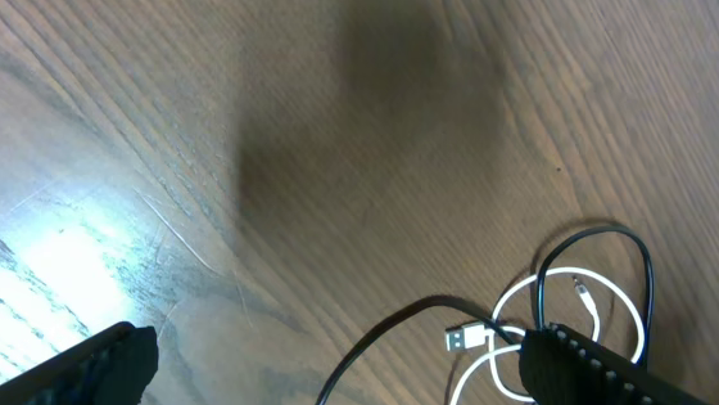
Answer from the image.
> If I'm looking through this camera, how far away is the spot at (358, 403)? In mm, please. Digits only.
252
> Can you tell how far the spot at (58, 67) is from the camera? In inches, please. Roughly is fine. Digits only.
7
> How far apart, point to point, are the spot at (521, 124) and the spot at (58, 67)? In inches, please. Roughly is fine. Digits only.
10
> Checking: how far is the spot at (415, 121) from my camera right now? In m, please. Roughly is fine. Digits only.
0.25
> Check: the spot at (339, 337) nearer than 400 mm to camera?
Yep.
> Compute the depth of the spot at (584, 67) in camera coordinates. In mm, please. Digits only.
290
